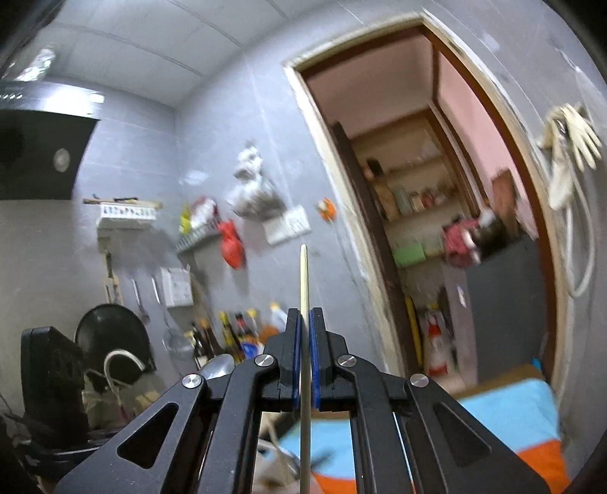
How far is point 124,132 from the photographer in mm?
810

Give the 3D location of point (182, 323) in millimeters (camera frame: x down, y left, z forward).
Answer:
(305, 522, 896)

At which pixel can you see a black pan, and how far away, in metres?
(110,331), 0.550 metres

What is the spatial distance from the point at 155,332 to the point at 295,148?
0.907 m

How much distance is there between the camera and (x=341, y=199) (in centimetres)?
75.1

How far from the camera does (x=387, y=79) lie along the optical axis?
143.3 centimetres

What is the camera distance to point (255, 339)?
86.5cm

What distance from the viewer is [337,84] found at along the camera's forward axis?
1.449 meters

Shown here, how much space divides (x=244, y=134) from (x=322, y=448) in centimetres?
109.4

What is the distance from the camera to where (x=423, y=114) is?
1.595 meters

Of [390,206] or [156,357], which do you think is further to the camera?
[390,206]

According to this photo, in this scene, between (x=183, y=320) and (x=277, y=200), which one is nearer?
(x=277, y=200)

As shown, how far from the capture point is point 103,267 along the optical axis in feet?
2.109

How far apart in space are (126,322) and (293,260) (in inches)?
25.99

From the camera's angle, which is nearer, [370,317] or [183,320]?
[370,317]

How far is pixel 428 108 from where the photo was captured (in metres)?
1.552

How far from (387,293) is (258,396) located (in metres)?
0.754

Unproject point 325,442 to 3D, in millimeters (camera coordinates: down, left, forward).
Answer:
(346, -45, 322)

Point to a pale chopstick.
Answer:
[304, 285]
